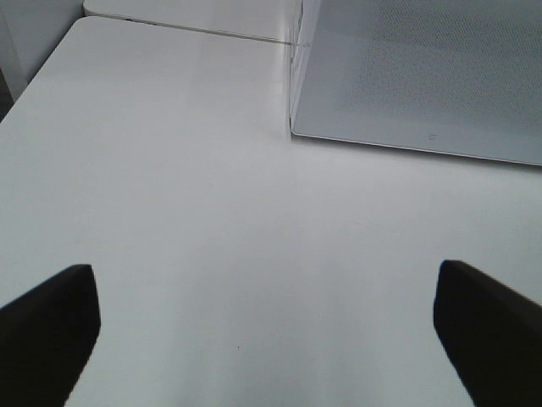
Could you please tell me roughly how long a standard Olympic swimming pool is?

A standard Olympic swimming pool is 50 metres long.

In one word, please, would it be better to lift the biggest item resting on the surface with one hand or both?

Both

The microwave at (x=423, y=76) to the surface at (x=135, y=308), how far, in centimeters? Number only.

35.2

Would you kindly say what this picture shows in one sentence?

It shows a mostly bare, whitish surface with a grey-fronted boxy object at the upper right, seen between two dark gripper fingers.

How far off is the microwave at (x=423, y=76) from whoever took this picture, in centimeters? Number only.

42.9

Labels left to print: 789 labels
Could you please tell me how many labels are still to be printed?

789 labels

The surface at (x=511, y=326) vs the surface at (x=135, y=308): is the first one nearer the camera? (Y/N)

Y.

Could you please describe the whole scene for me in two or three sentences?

A smooth, pale surface fills most of the view and is largely empty. At the upper right stands a boxy object with a grey front and a darker, finely dotted panel. Two dark gripper fingers reach in from the lower left and right edges.

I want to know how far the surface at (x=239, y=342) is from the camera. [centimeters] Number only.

34.4

